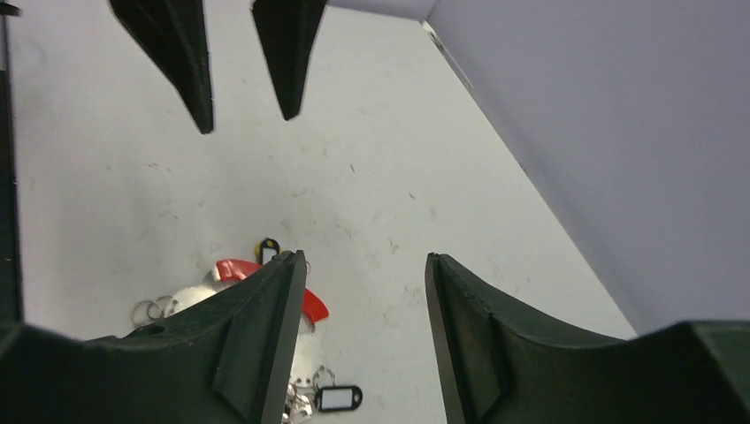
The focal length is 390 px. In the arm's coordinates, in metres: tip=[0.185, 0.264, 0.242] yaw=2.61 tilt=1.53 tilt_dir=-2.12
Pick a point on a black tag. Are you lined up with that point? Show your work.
Black tag: pixel (340, 397)
Going straight down, the gripper lands at: (252, 391)
Offset right in the image ≈ 0.078 m
Offset up in the image ≈ 0.001 m
Image right, in the arm's axes = (cos(yaw), sin(yaw)) = (cos(2.61), sin(2.61)) = (-0.862, 0.507)
Image up, in the arm's axes = (-sin(yaw), cos(yaw)) = (-0.507, -0.862)
Move = offset right × image right + offset up × image up = 0.078 × (-0.862, 0.507) + 0.001 × (-0.507, -0.862) = (-0.068, 0.039) m
New position = tip + move = (0.185, 0.264) + (-0.068, 0.039) = (0.117, 0.303) m
Length of the move = √((-0.068)² + 0.039²) = 0.078 m
Lined up (within 0.02 m)? 0.078 ≥ 0.02, so no
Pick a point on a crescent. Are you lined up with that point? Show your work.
Crescent: pixel (314, 306)
Going straight down, the gripper lands at: (252, 391)
Offset right in the image ≈ 0.044 m
Offset up in the image ≈ 0.079 m
Image right, in the arm's axes = (cos(yaw), sin(yaw)) = (cos(2.61), sin(2.61)) = (-0.862, 0.507)
Image up, in the arm's axes = (-sin(yaw), cos(yaw)) = (-0.507, -0.862)
Move = offset right × image right + offset up × image up = 0.044 × (-0.862, 0.507) + 0.079 × (-0.507, -0.862) = (-0.078, -0.046) m
New position = tip + move = (0.185, 0.264) + (-0.078, -0.046) = (0.107, 0.218) m
Length of the move = √((-0.078)² + (-0.046)²) = 0.091 m
Lined up (within 0.02 m)? 0.091 ≥ 0.02, so no
